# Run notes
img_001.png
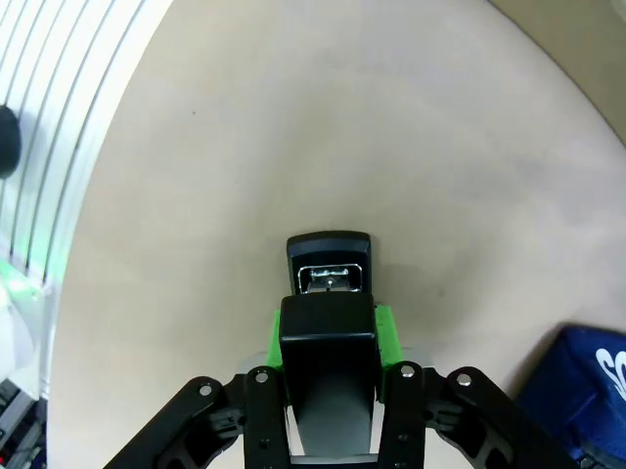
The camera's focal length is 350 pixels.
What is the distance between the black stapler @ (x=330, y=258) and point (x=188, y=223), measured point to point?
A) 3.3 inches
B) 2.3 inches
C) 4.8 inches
B) 2.3 inches

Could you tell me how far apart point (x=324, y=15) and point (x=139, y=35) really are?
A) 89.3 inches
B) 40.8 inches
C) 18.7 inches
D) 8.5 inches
D) 8.5 inches

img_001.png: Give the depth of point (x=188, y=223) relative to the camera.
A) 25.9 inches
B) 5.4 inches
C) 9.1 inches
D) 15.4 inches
B) 5.4 inches

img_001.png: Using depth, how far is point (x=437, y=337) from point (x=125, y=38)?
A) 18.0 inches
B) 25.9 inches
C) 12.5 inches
C) 12.5 inches

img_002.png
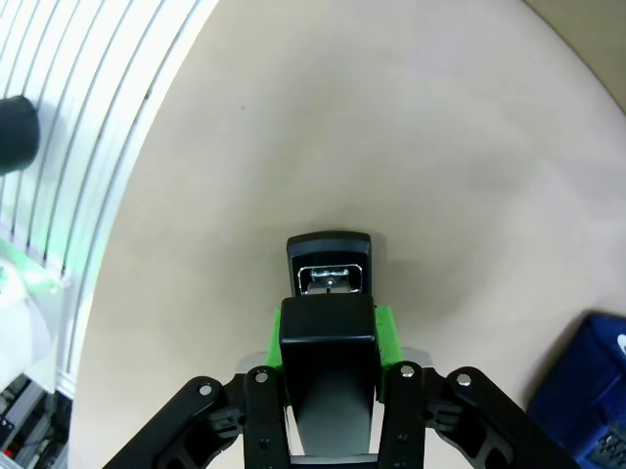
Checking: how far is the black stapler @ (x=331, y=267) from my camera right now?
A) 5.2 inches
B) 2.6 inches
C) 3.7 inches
A) 5.2 inches

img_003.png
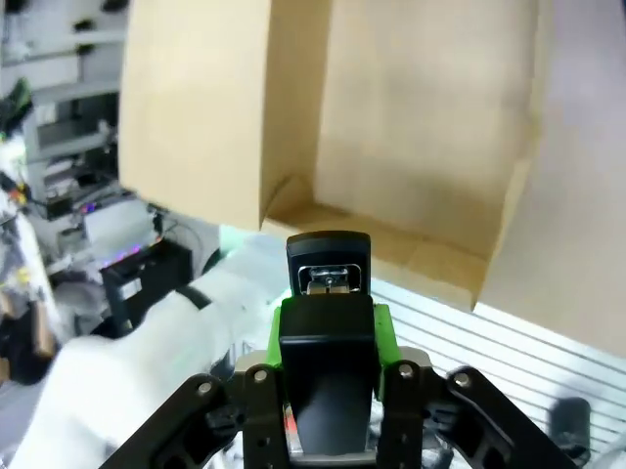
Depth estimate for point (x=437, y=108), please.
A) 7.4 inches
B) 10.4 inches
B) 10.4 inches

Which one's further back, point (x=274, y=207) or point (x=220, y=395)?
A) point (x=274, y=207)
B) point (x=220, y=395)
A) point (x=274, y=207)

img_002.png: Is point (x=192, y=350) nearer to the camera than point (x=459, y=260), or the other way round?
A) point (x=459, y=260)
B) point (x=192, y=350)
A) point (x=459, y=260)

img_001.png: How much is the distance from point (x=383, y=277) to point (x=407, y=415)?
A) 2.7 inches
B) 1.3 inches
A) 2.7 inches

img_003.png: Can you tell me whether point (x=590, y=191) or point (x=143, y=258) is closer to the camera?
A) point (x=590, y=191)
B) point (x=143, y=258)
A) point (x=590, y=191)

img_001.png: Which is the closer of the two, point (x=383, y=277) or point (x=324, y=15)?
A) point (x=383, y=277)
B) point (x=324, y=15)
B) point (x=324, y=15)

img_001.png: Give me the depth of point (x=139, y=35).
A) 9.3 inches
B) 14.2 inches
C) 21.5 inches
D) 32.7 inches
A) 9.3 inches

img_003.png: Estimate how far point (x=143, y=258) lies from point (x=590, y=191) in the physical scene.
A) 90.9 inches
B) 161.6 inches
A) 90.9 inches

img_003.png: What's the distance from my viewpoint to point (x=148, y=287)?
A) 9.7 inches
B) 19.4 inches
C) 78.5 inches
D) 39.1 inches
C) 78.5 inches

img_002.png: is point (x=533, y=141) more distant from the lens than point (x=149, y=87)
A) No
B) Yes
A) No

